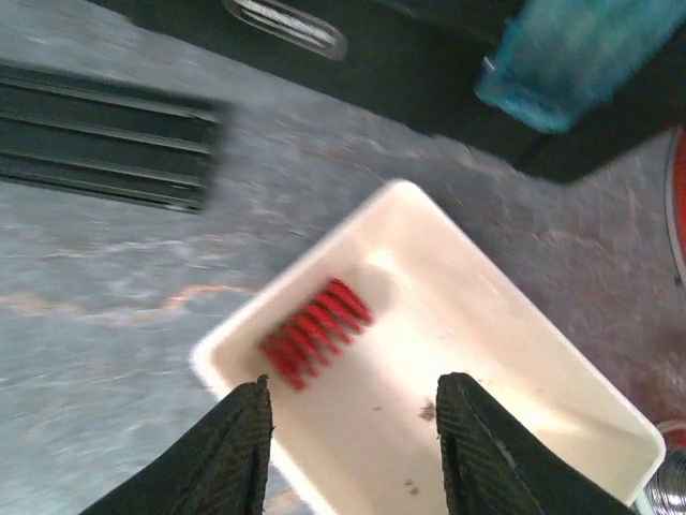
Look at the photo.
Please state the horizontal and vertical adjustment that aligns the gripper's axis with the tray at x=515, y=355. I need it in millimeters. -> Go 84 mm to the right and 56 mm down.
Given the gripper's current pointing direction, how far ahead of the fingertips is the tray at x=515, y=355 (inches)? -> I'd say 3.5 in.
